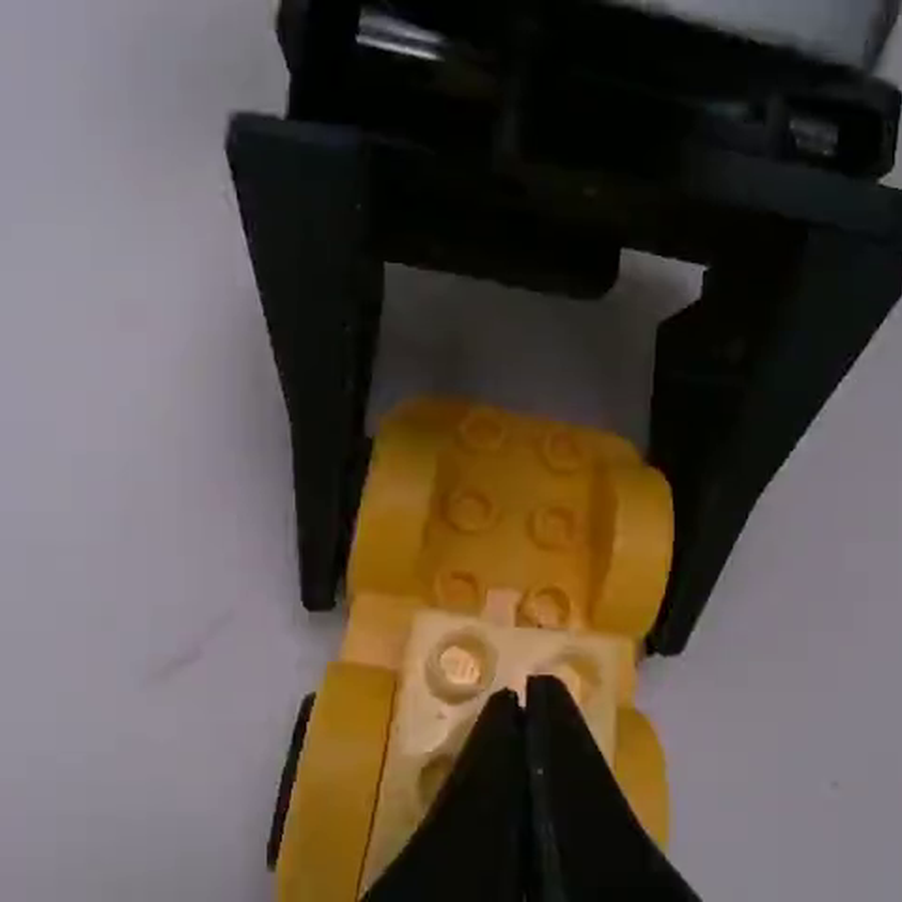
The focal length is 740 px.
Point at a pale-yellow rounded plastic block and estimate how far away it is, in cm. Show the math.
Pixel: (333, 797)
Edge pixels: (296, 777), (377, 794)
Span in the image = sqrt((377 - 296)**2 + (794 - 777)**2) = 83 px
Physical span ~ 1.2 cm
Depth = focal length * physical span / span in the image = 740 * 1.2 / 83 = 10.7 cm
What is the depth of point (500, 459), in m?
0.142
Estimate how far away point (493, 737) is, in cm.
7.6
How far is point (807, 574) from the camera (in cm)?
17.2
